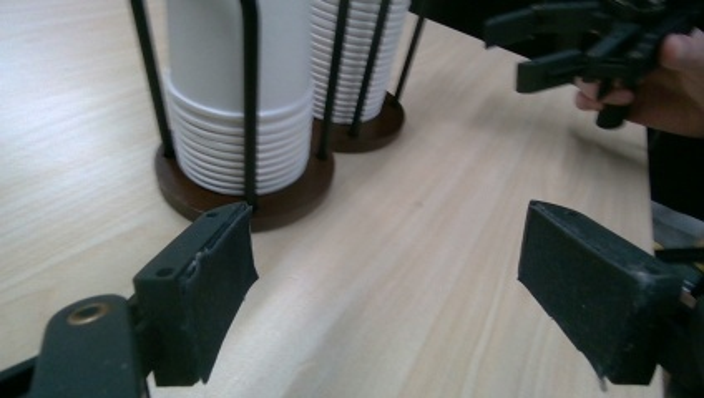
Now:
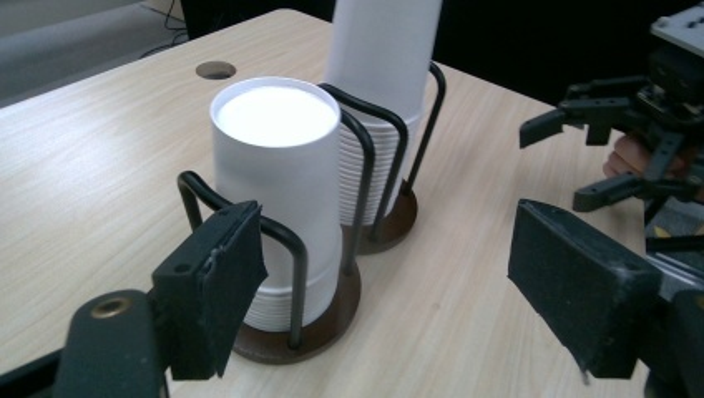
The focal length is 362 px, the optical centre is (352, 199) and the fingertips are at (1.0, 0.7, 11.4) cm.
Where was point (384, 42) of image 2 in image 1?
out of view
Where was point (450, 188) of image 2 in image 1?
[441, 113]
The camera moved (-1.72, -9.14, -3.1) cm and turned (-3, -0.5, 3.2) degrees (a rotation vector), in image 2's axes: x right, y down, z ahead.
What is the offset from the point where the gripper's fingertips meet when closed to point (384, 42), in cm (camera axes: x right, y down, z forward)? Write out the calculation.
Same point in image 1: out of view, so can't triangulate
Depth by eye ≈ 19.6 cm
Right of the camera = (x − centre x) × depth / focal length = (384 − 352) × 19.6 / 362 = 1.7 cm
Down from the camera = (y − centre y) × depth / focal length = (42 − 199) × 19.6 / 362 = -8.5 cm
From the fingertips = (right, down, depth) − fingertips = (1.7, -8.5, 19.6) − (1.0, 0.7, 11.4) = (0.7, -9.2, 8.2) cm
If I closed now, would that point be between the fingertips? no
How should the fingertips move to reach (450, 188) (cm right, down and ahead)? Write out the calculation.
Same point in image 1: (441, 113)
Lens distortion: small
Corrected for the turn = (441, 113) rotated by (3, 0.5, -3.2) degrees = (440, 87)
Disparity in y = 87 − 188 = -101 px
Pixels from centre = 87 − 199 = -112 px
Depth = (focal length × move down − pixels from centre × move ahead) / disparity = (362 × (-9.14) − (-112) × (-3.1)) / (-101) = (-3308.68 − 347.2) / (-101) = -3655.88 / (-101) = 36.2 cm
Right of the camera = (x − centre x) × depth / focal length = (450 − 352) × 36.2 / 362 = 9.8 cm
Down from the camera = (y − centre y) × depth / focal length = (188 − 199) × 36.2 / 362 = -1.1 cm
From the fingertips = (right, down, depth) − fingertips = (9.8, -1.1, 36.2) − (1.0, 0.7, 11.4) = (8.8, -1.8, 24.8) cm
If I closed now, would that point be between the fingertips? no
